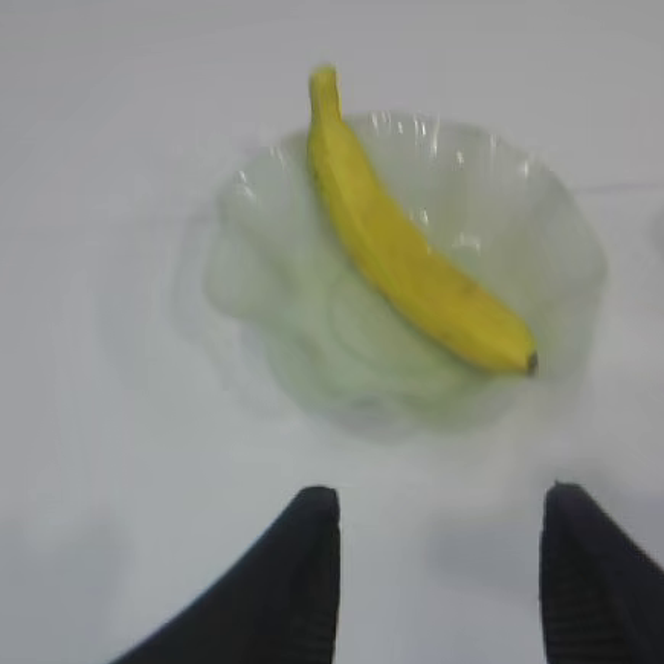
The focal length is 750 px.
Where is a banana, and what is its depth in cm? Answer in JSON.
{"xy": [425, 289], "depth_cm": 41.2}
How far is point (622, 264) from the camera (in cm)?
48.5
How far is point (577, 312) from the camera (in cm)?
44.8
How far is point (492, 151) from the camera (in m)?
0.458
